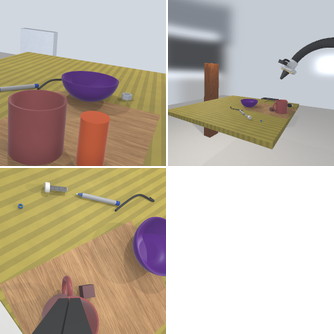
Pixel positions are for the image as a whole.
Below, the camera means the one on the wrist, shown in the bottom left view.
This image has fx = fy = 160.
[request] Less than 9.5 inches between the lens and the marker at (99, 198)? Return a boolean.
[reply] false
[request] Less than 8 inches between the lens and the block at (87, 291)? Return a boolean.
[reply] false
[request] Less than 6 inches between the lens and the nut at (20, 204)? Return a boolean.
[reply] false
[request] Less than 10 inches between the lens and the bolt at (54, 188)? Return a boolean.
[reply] false
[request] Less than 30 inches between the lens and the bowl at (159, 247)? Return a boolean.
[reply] true
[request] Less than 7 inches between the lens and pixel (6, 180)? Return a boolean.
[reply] false
